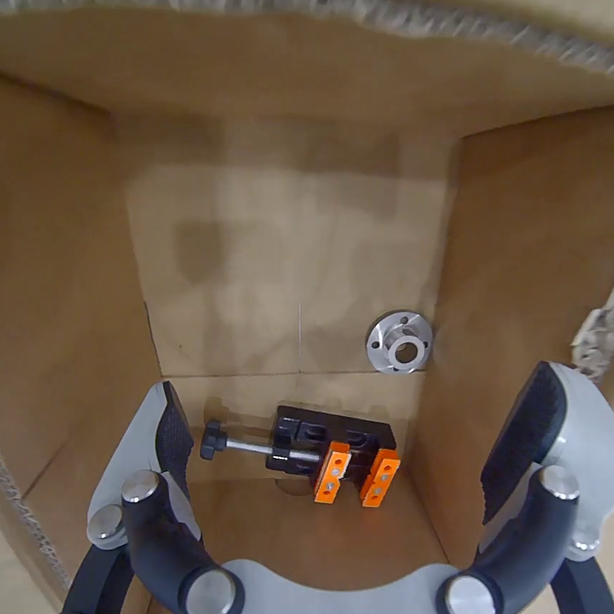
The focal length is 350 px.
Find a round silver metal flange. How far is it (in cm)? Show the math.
Position in the image: (398, 344)
Endpoints: (366, 342), (432, 342)
Apparent span = 432 − 366 = 66 px
Real span ≈ 5.0 cm
Depth = focal length × real span ÷ apparent span = 350 × 5.0 ÷ 66 = 26.5 cm
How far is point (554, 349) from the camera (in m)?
0.149
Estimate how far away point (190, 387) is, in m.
0.261
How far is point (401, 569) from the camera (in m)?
0.248
